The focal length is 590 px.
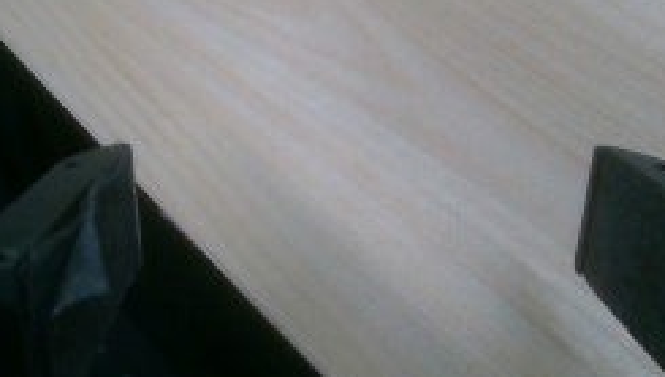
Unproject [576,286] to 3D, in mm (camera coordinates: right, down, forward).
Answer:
(49, 19, 122)

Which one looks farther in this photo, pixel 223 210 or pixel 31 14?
pixel 31 14

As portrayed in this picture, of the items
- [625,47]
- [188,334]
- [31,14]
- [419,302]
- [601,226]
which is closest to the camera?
[601,226]

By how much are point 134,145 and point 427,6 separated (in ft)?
0.274

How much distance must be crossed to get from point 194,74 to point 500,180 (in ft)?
0.264

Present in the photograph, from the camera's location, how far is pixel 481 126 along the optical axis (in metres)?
0.138

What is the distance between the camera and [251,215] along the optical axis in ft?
0.440

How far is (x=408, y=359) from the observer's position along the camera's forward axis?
11.9 centimetres

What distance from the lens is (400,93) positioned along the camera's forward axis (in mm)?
144

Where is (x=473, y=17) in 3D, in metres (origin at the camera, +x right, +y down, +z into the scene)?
(0.036, -0.044, 0.151)

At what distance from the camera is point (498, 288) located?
12.3cm

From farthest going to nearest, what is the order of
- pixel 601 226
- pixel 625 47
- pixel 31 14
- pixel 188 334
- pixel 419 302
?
pixel 188 334, pixel 31 14, pixel 625 47, pixel 419 302, pixel 601 226

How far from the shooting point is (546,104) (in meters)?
0.139

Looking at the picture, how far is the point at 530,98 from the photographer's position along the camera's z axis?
0.140m

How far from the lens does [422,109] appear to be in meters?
0.141

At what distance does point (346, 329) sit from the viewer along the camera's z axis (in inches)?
4.81

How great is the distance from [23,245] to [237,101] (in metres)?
0.088

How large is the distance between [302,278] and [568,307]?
0.175 feet

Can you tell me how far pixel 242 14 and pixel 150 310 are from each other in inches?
5.37

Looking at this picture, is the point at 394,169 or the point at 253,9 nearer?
the point at 394,169

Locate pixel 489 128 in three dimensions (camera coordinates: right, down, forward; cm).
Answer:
(3.6, -1.4, 13.8)
